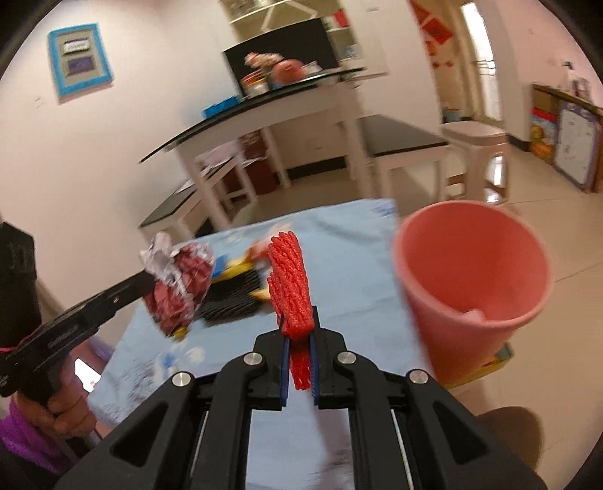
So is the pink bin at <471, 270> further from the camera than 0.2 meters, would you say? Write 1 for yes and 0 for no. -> 1
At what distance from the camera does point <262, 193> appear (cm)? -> That's 194.5 centimeters.
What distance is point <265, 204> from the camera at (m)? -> About 1.783 meters from the camera.
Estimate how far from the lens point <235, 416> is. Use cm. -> 5.1 centimeters.
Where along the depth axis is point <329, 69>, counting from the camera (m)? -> Point <329, 69> sits about 1.144 meters away.
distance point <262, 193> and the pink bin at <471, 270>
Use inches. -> Just about 71.9 inches.
